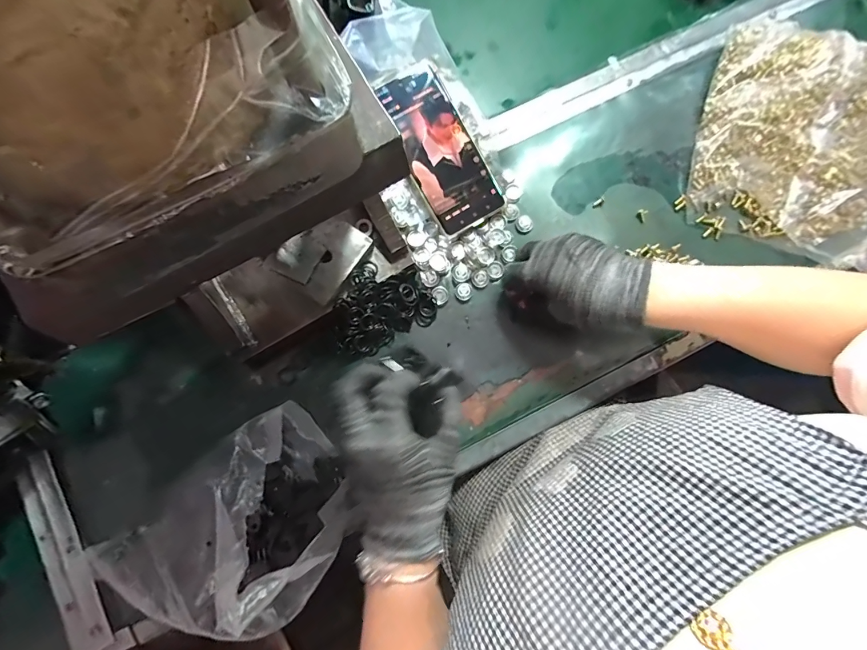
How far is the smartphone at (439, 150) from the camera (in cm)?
40.0
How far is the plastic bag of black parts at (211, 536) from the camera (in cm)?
33.3
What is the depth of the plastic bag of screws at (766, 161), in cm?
41.2
